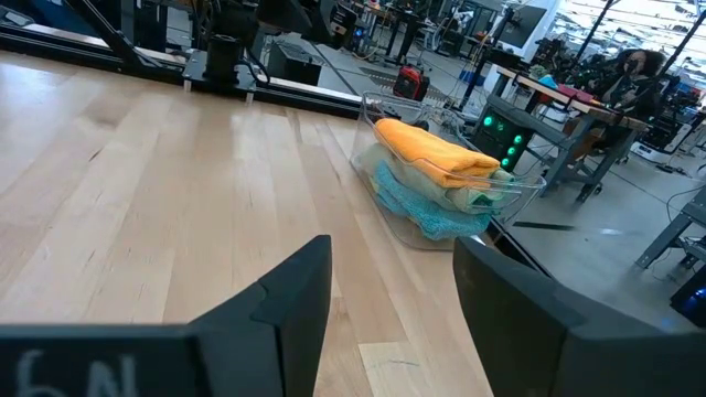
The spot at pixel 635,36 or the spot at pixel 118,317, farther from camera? spot at pixel 635,36
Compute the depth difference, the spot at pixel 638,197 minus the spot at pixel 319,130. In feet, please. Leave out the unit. 11.7
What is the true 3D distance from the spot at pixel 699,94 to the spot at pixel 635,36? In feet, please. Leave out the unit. 2.9
